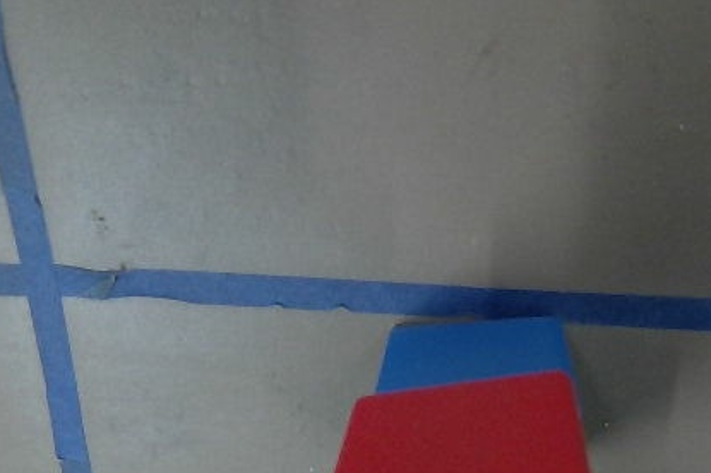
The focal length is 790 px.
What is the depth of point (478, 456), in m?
0.152
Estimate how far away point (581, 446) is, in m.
0.151
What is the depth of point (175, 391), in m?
0.242
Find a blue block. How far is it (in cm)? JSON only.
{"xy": [425, 353], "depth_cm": 20.7}
